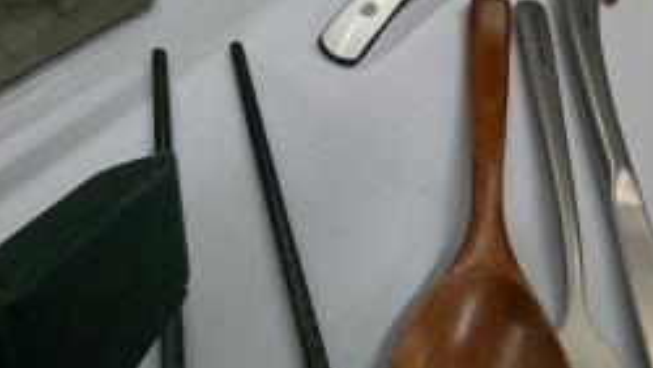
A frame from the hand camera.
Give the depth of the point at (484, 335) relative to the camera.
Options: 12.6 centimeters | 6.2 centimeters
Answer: 12.6 centimeters
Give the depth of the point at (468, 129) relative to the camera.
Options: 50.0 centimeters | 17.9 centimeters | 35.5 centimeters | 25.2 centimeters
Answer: 17.9 centimeters
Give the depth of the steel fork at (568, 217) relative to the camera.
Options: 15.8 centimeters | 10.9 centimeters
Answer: 15.8 centimeters
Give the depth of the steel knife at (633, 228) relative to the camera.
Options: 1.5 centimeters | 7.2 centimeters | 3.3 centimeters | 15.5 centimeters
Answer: 15.5 centimeters
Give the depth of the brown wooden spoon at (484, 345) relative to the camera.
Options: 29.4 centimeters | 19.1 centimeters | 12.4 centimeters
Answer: 12.4 centimeters
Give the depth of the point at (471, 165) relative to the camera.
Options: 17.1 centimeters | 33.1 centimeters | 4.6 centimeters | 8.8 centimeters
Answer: 17.1 centimeters
